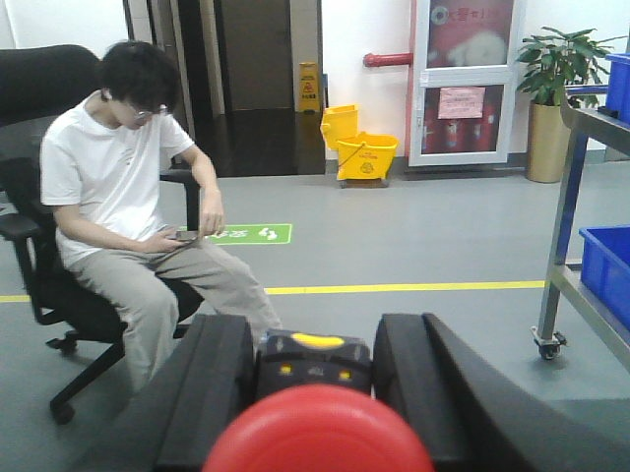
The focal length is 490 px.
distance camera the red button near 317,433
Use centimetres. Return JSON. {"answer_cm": 7.7}
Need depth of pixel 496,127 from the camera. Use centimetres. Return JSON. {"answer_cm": 344.1}
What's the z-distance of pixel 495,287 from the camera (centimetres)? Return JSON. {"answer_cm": 218.3}
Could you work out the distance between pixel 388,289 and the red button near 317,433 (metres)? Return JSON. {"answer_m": 2.167}
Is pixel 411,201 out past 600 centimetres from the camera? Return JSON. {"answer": false}
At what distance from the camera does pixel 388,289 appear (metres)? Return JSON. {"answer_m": 2.200}
